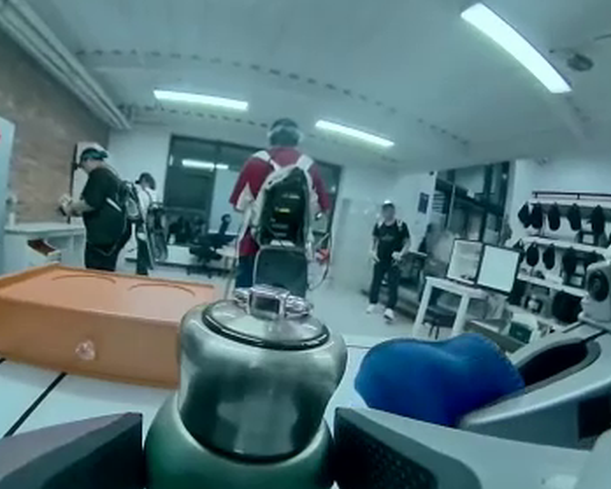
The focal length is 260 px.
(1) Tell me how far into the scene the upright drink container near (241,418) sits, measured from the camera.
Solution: 2.1 in.
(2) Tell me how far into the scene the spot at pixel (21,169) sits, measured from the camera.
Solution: 69.3 in.
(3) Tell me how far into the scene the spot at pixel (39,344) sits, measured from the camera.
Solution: 6.4 in.
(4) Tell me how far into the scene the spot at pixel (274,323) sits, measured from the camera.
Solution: 2.6 in.
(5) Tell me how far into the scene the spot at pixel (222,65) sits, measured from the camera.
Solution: 115.6 in.
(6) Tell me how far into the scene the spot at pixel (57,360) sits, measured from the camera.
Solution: 6.7 in.
